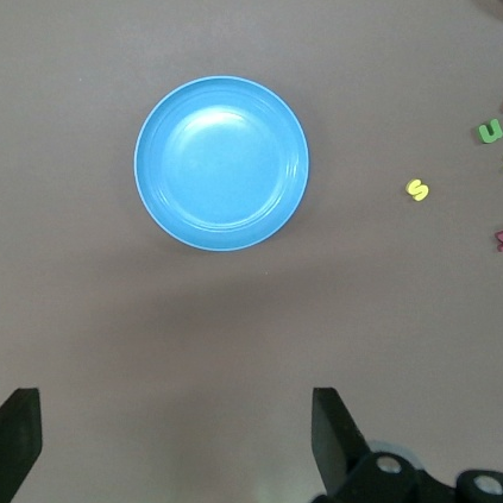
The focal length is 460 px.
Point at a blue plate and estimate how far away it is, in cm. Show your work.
Location: (220, 164)
Edges: (133, 164), (308, 164)
Apparent size = 308 − 133 = 175 px
Physical size ≈ 19.8 cm
Distance from the camera = focal length × physical size ÷ apparent size = 460 × 19.8 ÷ 175 = 52.0 cm
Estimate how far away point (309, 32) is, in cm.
51.5
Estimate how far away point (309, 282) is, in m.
0.572
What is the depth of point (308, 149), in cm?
54.1
